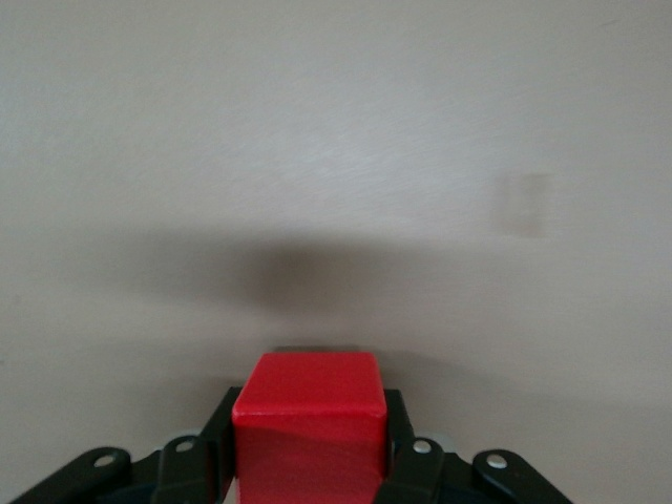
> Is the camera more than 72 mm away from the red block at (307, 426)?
yes
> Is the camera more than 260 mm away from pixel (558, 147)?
no
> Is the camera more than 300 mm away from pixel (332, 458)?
no
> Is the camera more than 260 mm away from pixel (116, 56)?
no
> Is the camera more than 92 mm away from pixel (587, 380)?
yes
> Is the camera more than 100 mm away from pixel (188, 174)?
yes
